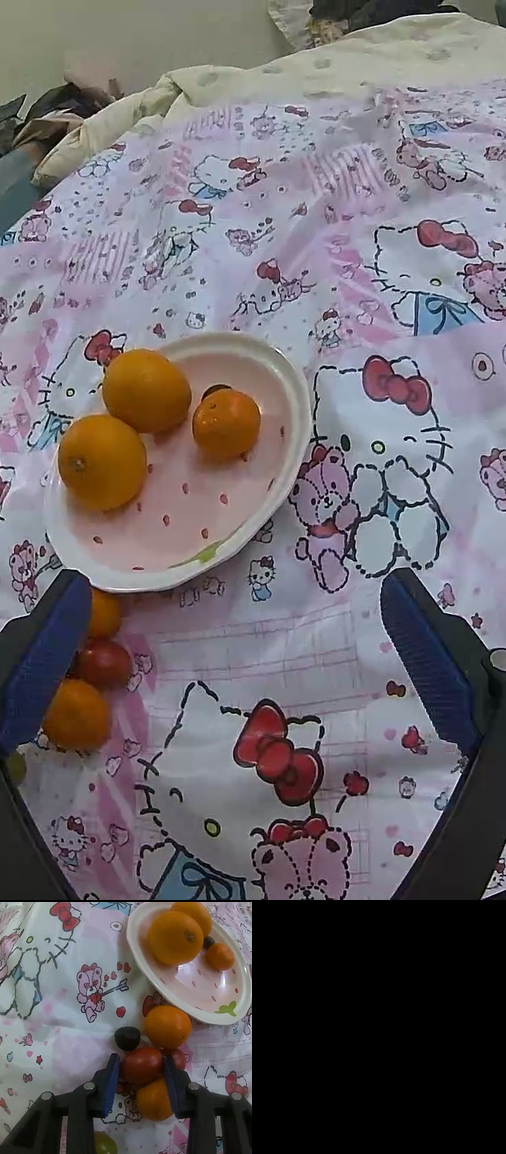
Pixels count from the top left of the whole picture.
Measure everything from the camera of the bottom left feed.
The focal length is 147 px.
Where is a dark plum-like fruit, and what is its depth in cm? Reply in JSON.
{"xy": [127, 1038], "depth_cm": 12.2}
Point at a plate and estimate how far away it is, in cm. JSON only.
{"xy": [230, 1002], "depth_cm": 17.3}
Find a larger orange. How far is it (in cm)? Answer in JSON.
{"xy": [167, 1026], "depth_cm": 11.8}
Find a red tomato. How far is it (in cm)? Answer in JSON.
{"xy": [141, 1066], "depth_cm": 10.8}
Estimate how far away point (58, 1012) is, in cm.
10.9
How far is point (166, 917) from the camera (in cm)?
11.7
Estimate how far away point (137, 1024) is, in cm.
13.8
